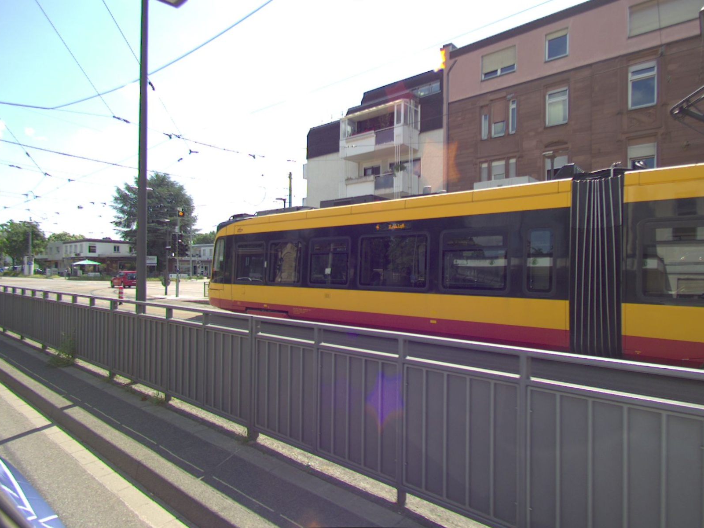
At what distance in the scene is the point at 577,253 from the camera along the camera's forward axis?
7607 mm

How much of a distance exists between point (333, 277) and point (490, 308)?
5083mm

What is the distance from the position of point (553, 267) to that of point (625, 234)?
4.28 ft

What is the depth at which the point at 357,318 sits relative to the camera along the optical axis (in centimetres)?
1073

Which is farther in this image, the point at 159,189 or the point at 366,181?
the point at 159,189

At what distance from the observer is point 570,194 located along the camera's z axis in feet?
25.0

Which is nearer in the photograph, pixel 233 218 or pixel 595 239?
pixel 595 239

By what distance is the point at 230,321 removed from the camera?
1407 cm

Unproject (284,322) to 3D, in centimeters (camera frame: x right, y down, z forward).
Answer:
(-194, 162, 1263)

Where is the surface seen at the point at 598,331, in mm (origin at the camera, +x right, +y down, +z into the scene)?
(4175, 1108, 7355)

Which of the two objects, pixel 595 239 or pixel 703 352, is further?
pixel 595 239

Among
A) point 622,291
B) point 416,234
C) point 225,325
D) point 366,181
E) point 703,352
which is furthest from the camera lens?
point 366,181

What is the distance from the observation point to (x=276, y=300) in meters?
12.8

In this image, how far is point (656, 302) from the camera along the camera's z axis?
264 inches

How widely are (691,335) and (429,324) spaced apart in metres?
4.51

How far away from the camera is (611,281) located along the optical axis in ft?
23.6

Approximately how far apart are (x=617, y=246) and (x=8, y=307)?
1136 cm

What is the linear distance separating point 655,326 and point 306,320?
26.3ft

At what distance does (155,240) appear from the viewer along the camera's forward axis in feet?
261

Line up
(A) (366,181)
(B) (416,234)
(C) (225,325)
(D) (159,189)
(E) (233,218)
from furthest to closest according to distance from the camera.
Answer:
(D) (159,189) → (A) (366,181) → (E) (233,218) → (C) (225,325) → (B) (416,234)

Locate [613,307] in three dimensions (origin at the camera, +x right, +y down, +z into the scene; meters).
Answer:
(4.35, 0.70, 7.23)

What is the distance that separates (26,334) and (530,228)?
912 cm

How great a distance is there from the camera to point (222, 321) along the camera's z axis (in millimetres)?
14015
